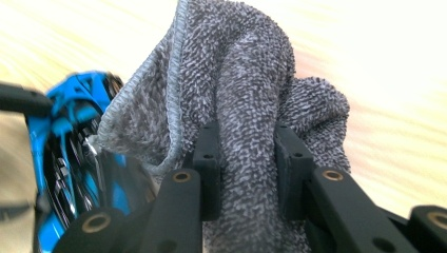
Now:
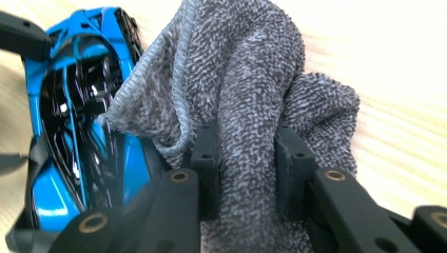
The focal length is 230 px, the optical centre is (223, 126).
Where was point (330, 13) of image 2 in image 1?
hidden
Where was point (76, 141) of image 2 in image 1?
[73, 193]
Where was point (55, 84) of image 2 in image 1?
[55, 145]
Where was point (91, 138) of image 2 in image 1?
[85, 191]
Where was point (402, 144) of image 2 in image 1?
hidden
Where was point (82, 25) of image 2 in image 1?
[76, 89]
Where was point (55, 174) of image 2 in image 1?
[56, 222]
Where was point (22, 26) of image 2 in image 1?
[28, 100]
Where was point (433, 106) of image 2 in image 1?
[360, 147]
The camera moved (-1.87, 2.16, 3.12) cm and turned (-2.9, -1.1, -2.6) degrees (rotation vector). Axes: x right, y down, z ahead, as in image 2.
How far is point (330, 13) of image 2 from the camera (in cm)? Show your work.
In image 1: hidden, so can't triangulate
Depth by eye ≈ 15.4 cm
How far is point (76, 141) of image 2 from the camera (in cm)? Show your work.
In image 1: (73, 193)
Lens distortion: small
Corrected for the turn = (73, 193) rotated by (2.9, 1.1, 2.6) degrees = (78, 173)
Disparity in y = 173 − 141 = 32 px
Pixels from centre = 173 − 126 = 47 px
Depth = (focal length × move down − pixels from centre × move ahead) ÷ disparity = (230 × 2.16 − 47 × 3.12) ÷ 32 = (496.8 − 146.64) ÷ 32 = 350.16 ÷ 32 = 10.9 cm
